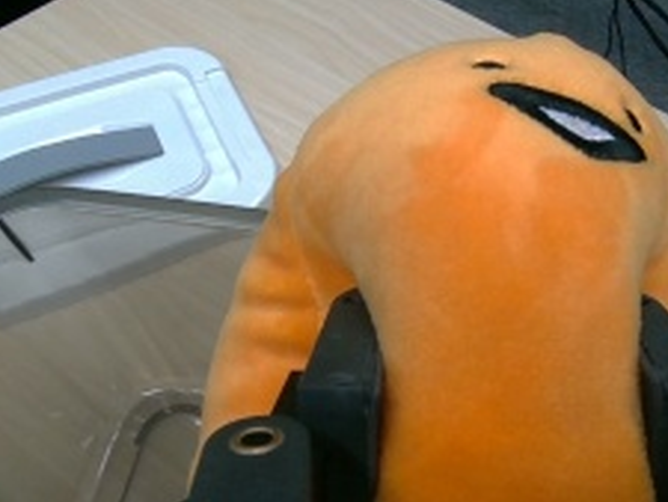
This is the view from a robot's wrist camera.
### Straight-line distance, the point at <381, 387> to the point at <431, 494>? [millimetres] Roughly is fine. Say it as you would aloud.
Fourteen millimetres.

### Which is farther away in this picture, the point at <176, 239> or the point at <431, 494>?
The point at <176, 239>.

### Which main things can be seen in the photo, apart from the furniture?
An orange plush toy, black gripper jaws, a clear plastic container and a white lid with a grey handle

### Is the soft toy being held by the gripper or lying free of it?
Held between the gripper's jaws

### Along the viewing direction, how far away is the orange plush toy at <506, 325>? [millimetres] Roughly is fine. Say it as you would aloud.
Seventy-one millimetres.

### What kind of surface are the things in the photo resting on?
A light wood-grain tabletop

